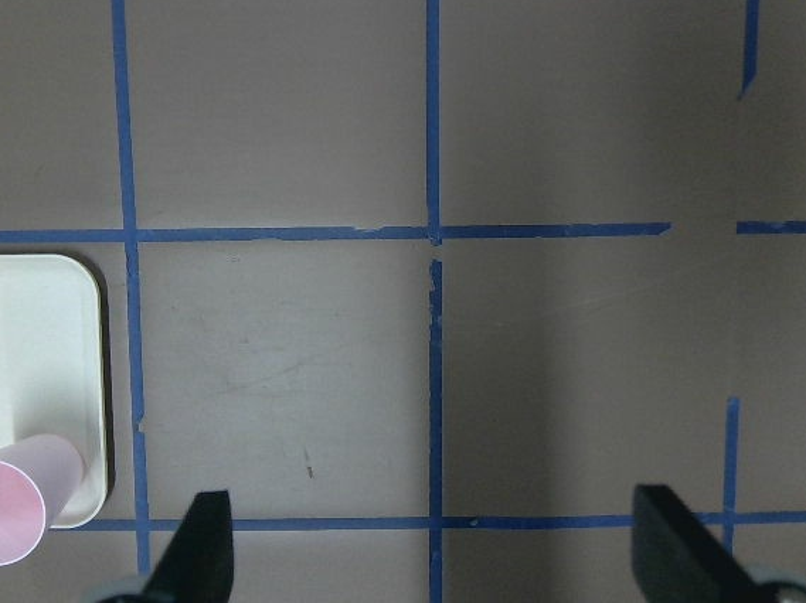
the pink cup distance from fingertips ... 441 mm.
